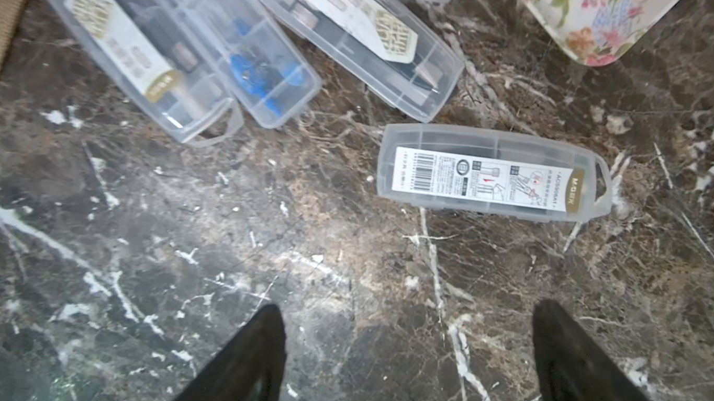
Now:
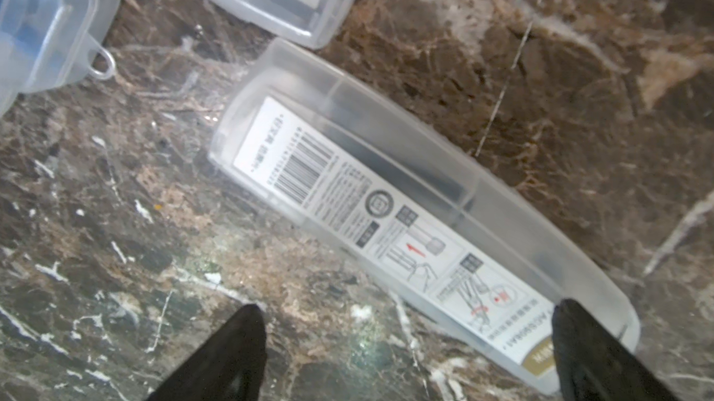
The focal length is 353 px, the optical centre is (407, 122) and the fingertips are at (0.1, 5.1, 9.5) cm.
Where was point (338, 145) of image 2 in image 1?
[435, 150]
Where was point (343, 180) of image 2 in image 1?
[442, 165]
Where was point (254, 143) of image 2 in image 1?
[398, 171]
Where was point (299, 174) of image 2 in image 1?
[423, 175]
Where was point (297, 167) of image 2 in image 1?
[421, 172]
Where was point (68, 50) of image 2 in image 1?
[290, 111]
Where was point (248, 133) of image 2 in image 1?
[394, 167]
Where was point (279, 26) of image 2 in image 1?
[411, 112]
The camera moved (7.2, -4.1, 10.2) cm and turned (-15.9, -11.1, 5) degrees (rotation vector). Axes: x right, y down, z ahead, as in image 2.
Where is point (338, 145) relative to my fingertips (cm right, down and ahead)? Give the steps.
Match in image 1: (435, 150)
Lens distortion: small
With the camera's turn undone = (435, 150) rotated by (15.9, 11.1, -5) degrees = (505, 44)
Parallax in x = 505 − 338 = 167 px
Pixels from centre = 505 − 407 = 98 px
Depth = (focal length × move right − pixels from centre × move ahead) ÷ parallax = (353 × 7.2 − 98 × 10.2) ÷ 167 = (2541.6 − 999.6) ÷ 167 = 1542 ÷ 167 = 9.2 cm
Right of the camera = (x − centre x) × depth ÷ focal length = (338 − 407) × 9.2 ÷ 353 = -1.8 cm
Down from the camera = (y − centre y) × depth ÷ focal length = (145 − 122) × 9.2 ÷ 353 = 0.6 cm
Offset = (right, down, depth) − fingertips = (-1.8, 0.6, 9.2) − (0.1, 5.1, 9.5) = (-1.9, -4.5, -0.3) cm
Between the fingers? no
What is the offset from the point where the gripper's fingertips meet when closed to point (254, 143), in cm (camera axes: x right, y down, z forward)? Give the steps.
Match in image 1: (398, 171)
Lens distortion: small
With the camera's turn undone = (398, 171) rotated by (15.9, 11.1, -5) degrees = (467, 70)
Parallax in x = 467 − 254 = 213 px
Pixels from centre = 467 − 407 = 60 px
Depth = (focal length × move right − pixels from centre × move ahead) ÷ parallax = (353 × 7.2 − 60 × 10.2) ÷ 213 = (2541.6 − 612) ÷ 213 = 1929.6 ÷ 213 = 9.1 cm
Right of the camera = (x − centre x) × depth ÷ focal length = (254 − 407) × 9.1 ÷ 353 = -3.9 cm
Down from the camera = (y − centre y) × depth ÷ focal length = (143 − 122) × 9.1 ÷ 353 = 0.5 cm
Offset = (right, down, depth) − fingertips = (-3.9, 0.5, 9.1) − (0.1, 5.1, 9.5) = (-4.0, -4.6, -0.4) cm
Between the fingers? no
